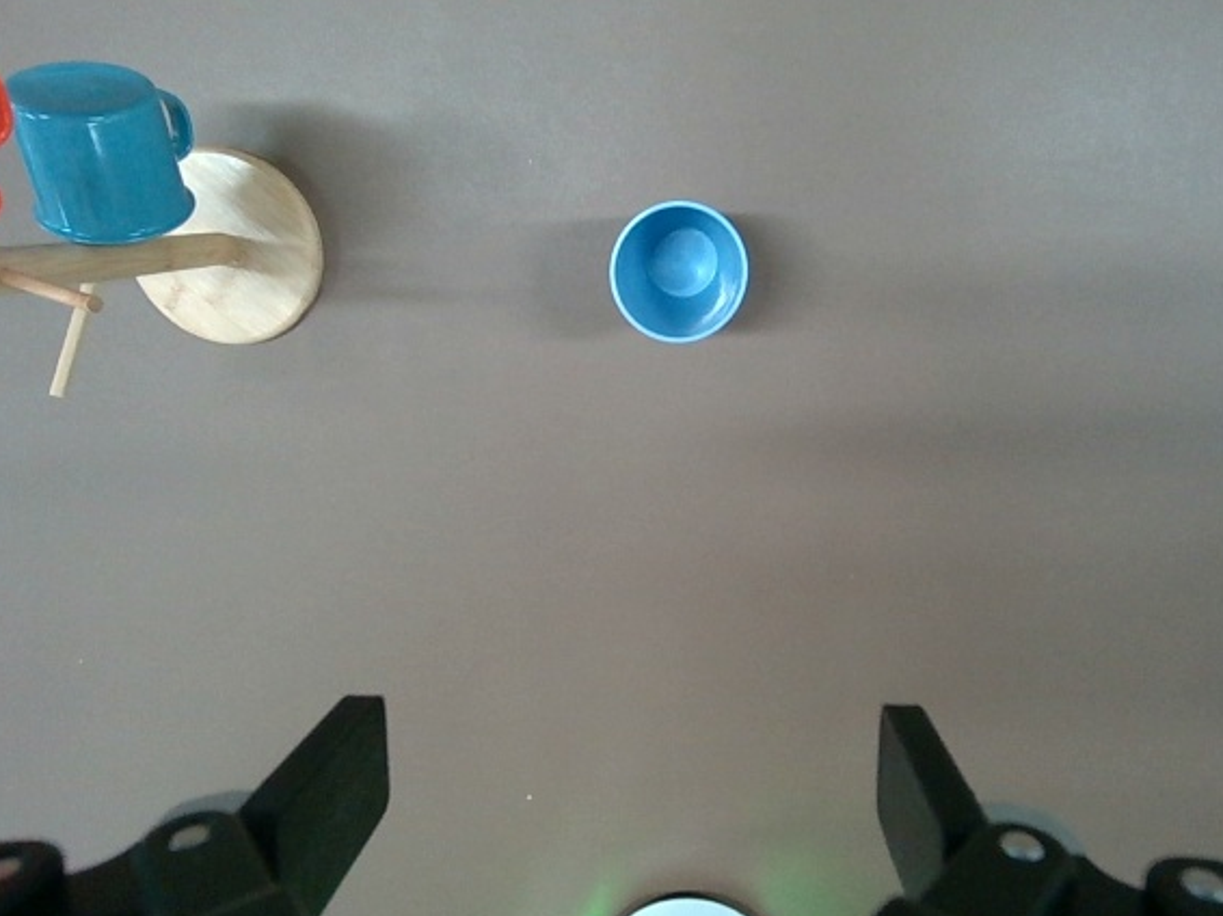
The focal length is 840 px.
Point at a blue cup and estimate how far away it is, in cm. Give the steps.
Pixel: (102, 135)
Opposite edges: (92, 63), (123, 244)
Span in the image = sqrt((123 - 92)^2 + (244 - 63)^2) = 184 px
Physical span ≈ 9.1 cm
Distance from the camera = focal length * physical span / span in the image = 840 * 9.1 / 184 = 41.5 cm
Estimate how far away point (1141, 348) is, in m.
0.582
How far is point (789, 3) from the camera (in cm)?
52.6
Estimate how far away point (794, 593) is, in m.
0.634
